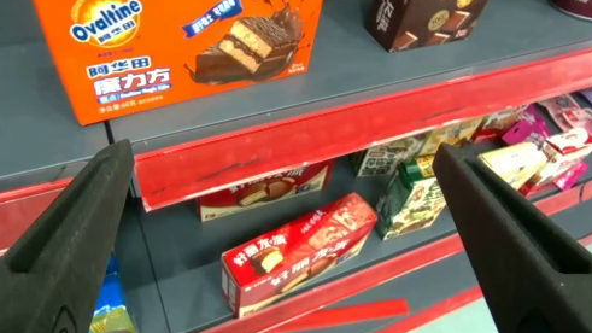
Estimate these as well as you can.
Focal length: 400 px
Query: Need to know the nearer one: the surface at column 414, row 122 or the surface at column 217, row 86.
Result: the surface at column 217, row 86
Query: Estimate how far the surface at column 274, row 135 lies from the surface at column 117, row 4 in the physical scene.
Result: about 12.8 centimetres
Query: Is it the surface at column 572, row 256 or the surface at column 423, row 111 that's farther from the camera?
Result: the surface at column 423, row 111
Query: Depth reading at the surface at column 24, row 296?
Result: about 6.5 centimetres
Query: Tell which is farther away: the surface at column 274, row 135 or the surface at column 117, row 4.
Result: the surface at column 274, row 135
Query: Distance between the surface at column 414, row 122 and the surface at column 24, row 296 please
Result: about 31.6 centimetres
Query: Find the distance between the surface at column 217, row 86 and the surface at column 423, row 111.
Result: about 17.3 centimetres
